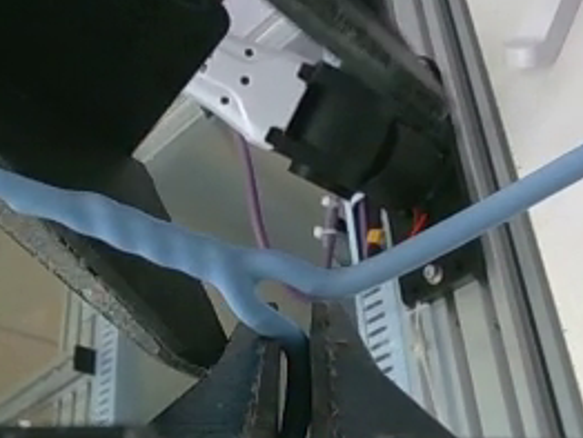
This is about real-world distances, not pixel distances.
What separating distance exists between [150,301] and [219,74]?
1.439 ft

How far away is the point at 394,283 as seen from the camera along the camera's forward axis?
2.179 feet

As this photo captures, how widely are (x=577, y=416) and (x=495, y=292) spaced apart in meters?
0.105

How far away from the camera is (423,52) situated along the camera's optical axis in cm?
72.0

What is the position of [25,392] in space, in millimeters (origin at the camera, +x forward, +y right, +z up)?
(1046, -314, -204)

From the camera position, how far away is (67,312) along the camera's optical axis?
1058mm

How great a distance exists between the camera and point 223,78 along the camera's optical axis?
567 mm

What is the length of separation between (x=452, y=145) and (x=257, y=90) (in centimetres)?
17.0

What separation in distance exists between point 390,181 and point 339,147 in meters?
0.068

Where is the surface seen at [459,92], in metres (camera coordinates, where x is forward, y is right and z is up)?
(0.673, 0.131, 0.099)

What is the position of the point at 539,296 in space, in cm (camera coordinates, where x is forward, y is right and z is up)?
(56.4, 16.1, -5.0)

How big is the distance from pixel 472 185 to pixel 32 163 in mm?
509

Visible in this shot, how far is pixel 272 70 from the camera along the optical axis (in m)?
0.569

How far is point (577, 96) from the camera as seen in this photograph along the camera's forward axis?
1.944ft

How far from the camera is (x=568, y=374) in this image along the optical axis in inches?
20.72

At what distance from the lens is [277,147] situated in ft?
1.887

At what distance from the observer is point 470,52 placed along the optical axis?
2.264 feet

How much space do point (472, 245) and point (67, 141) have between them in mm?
469
